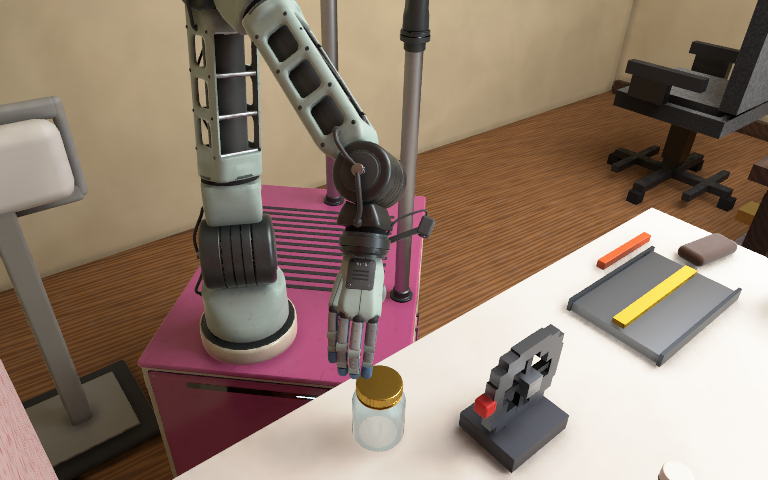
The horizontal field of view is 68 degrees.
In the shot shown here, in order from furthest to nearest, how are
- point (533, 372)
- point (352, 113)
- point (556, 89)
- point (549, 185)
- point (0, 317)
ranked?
point (556, 89) → point (549, 185) → point (0, 317) → point (533, 372) → point (352, 113)

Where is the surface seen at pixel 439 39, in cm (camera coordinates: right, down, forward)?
(30.1, -108.9, 307.5)

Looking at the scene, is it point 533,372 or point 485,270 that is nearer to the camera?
point 533,372

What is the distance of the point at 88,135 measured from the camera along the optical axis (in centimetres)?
215.4

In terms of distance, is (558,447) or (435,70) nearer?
(558,447)

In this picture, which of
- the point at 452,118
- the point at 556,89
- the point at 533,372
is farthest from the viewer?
the point at 556,89

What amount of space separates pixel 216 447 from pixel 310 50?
0.87 metres

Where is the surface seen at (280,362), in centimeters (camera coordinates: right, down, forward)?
(-19.8, 23.5, 108.6)

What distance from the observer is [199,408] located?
1133 millimetres

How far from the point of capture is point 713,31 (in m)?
3.77

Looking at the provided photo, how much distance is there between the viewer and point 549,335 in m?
0.74

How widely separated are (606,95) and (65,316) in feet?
12.87

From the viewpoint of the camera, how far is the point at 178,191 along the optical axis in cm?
249.5

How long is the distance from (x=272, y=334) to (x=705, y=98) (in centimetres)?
248.8

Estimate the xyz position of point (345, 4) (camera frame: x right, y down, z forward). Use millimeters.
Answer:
(-177, -1085, 2609)

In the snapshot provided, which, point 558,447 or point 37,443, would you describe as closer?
point 37,443

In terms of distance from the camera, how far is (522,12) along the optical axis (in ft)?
11.16

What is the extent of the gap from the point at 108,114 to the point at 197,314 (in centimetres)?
133.6

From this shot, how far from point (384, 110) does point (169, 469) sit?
2078 millimetres

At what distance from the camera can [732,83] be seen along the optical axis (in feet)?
8.04

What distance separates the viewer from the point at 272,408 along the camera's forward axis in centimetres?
110.9

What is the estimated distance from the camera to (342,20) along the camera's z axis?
263.6 cm

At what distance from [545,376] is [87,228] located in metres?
2.10
